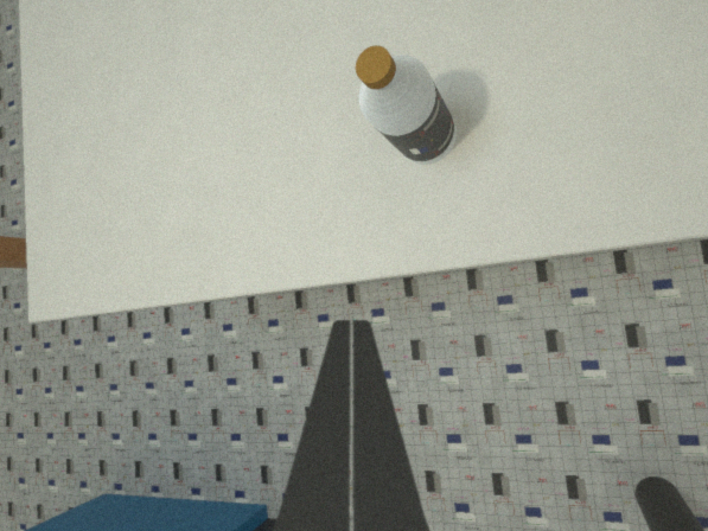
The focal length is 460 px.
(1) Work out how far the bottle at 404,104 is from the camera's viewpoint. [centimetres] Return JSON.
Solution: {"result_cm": 39}
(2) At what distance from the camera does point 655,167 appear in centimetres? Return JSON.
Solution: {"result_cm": 44}
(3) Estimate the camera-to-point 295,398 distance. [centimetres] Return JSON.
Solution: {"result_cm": 143}
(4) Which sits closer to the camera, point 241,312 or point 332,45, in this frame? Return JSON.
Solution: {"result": "point 332,45"}
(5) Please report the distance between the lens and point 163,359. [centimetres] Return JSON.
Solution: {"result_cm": 164}
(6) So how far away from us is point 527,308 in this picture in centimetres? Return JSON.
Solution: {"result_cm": 118}
